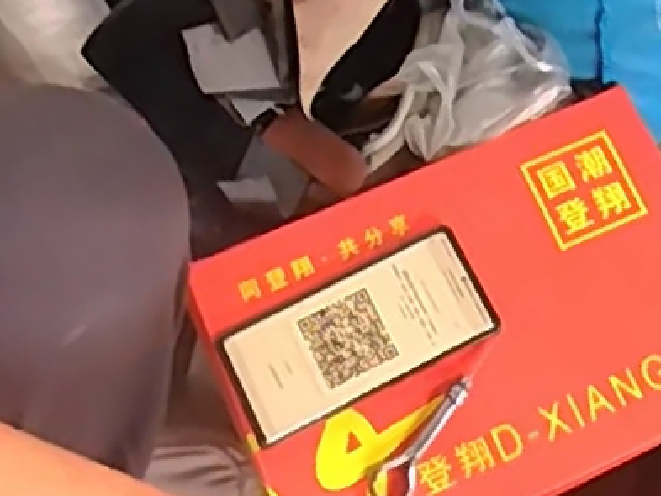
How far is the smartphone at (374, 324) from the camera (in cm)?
59.1
